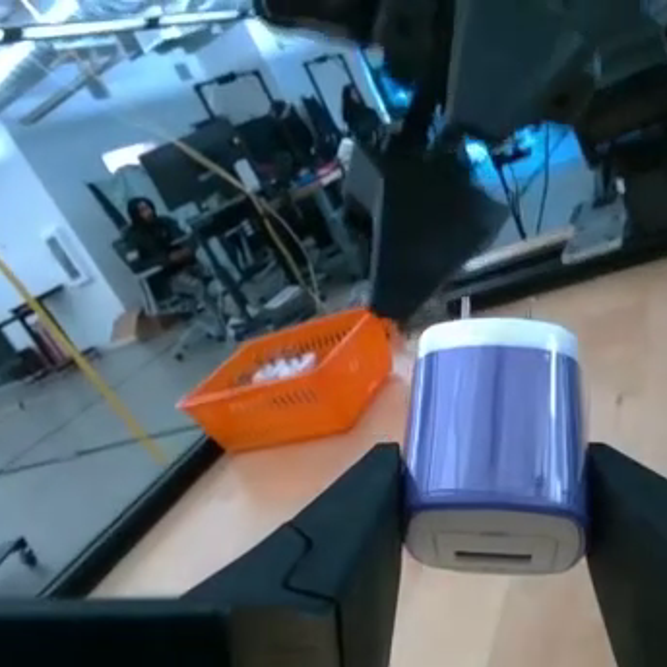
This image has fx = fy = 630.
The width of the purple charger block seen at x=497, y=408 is 1.0 in.
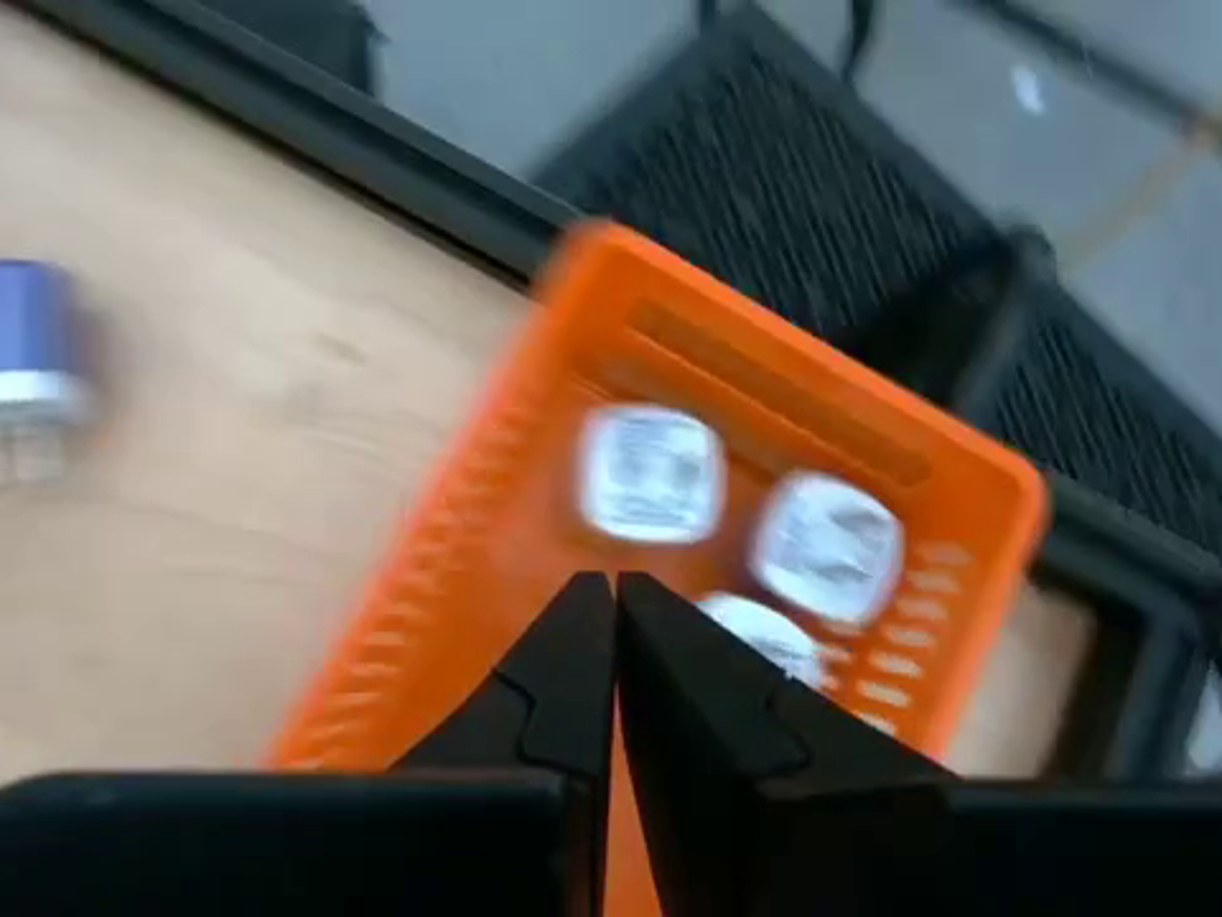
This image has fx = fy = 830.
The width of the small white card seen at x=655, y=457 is 1.3 in.
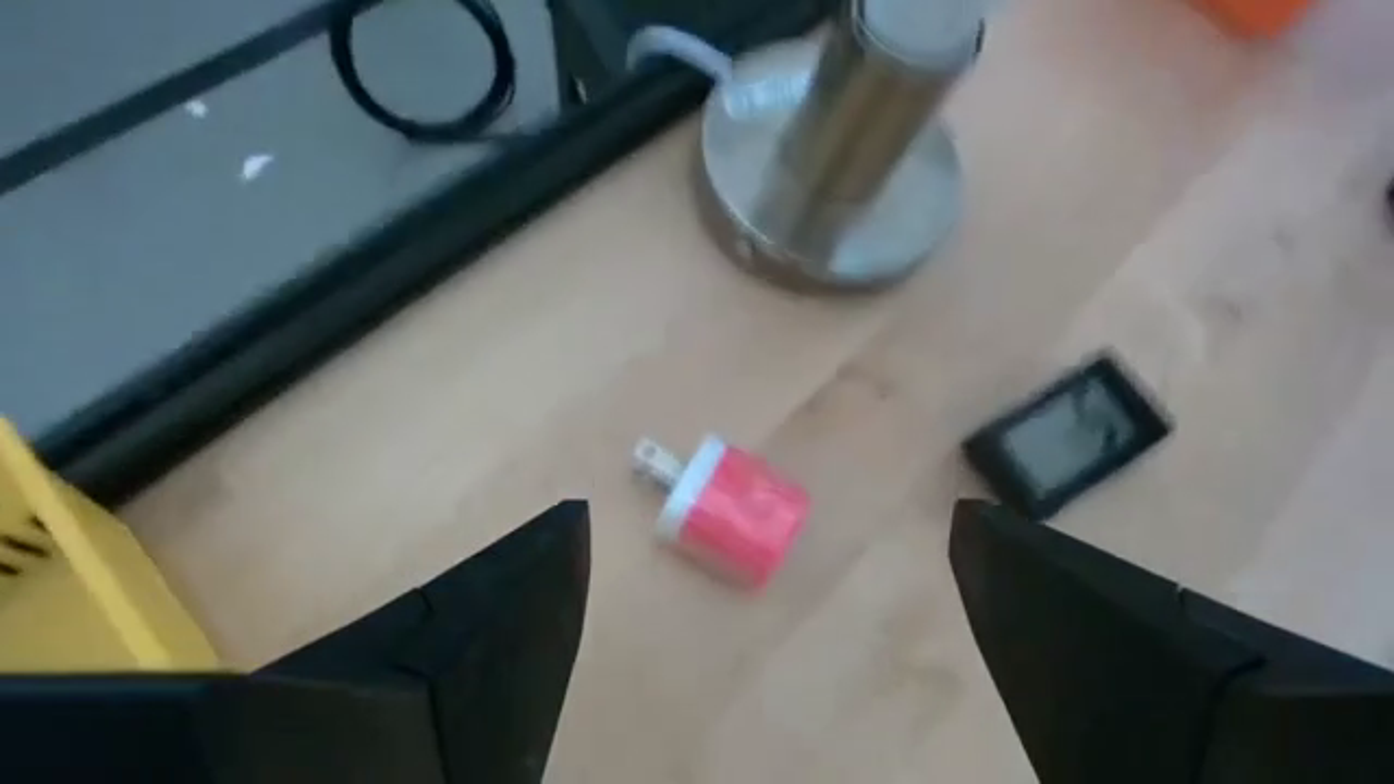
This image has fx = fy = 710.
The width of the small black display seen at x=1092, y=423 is 1.3 in.
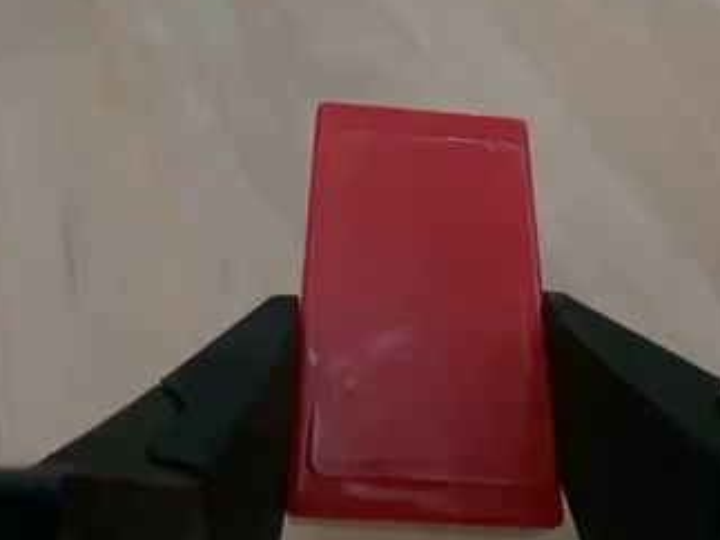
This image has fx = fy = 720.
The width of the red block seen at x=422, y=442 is 1.3 in.
